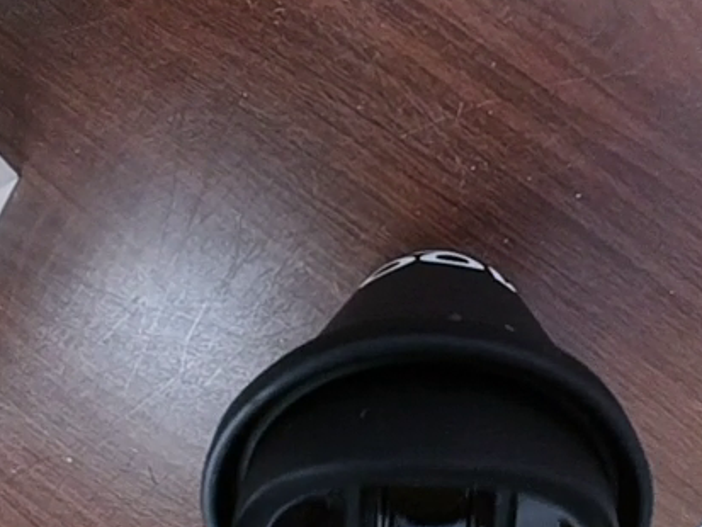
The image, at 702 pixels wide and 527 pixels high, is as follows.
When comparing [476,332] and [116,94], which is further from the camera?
[116,94]

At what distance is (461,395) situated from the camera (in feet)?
0.302

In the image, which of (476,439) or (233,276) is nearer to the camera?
(476,439)

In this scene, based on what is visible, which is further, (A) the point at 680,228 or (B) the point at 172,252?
(B) the point at 172,252

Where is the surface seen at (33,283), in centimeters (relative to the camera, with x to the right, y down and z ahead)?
(-13.8, 0.8, 22.5)

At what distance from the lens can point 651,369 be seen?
0.653 feet

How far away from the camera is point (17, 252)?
0.728 feet

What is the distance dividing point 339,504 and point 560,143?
0.142 meters

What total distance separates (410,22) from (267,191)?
2.96 inches

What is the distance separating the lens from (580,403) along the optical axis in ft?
0.303

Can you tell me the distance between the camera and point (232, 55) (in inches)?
7.40

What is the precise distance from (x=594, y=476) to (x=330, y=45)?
0.153 meters

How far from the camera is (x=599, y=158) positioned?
181mm

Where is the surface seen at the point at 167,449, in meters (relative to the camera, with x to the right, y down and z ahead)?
(-0.082, 0.081, 0.239)

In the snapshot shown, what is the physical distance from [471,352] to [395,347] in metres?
0.013

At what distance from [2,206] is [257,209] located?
11.8cm

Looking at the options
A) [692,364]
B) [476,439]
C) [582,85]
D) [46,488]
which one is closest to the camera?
[476,439]

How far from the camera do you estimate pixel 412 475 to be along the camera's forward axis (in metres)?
0.081

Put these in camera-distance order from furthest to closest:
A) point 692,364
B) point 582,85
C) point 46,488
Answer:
point 46,488
point 692,364
point 582,85

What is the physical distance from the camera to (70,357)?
0.233m

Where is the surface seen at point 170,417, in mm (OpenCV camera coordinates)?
(-78, 65, 233)

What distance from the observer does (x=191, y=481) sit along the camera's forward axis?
9.54 inches
